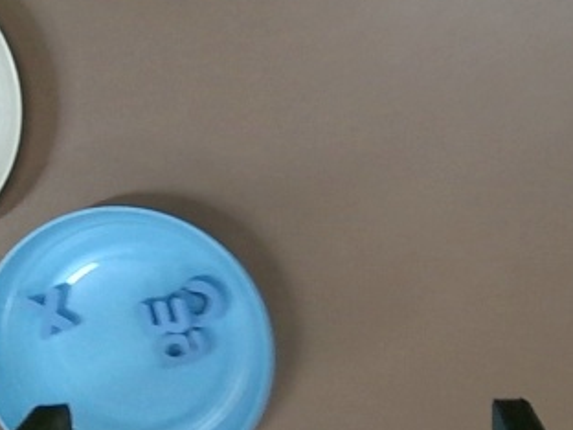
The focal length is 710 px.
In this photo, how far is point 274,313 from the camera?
50.3 cm

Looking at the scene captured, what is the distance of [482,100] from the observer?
18.13 inches

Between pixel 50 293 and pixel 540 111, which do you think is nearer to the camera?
pixel 540 111

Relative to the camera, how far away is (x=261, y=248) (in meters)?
0.494

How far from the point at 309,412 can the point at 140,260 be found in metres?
0.160

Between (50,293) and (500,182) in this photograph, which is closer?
(500,182)

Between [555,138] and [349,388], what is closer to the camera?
[555,138]

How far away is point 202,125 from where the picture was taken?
0.480 meters

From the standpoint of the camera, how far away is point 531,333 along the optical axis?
1.611 feet

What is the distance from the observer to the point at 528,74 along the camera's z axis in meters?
0.454

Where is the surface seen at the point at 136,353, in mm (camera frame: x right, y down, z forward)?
(-102, 95, 508)

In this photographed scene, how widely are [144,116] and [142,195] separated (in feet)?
0.177

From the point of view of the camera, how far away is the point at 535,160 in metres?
0.466

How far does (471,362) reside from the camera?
499 millimetres

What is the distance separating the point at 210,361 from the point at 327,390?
85 millimetres

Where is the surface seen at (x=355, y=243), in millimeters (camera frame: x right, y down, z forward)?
(47, 19, 488)

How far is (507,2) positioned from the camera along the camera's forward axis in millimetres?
446

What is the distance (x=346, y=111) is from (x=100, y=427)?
11.03 inches

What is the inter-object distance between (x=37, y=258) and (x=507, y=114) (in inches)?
12.97

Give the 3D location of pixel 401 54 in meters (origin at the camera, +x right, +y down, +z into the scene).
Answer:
(0.076, -0.106, 0.459)

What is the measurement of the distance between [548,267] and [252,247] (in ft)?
0.666
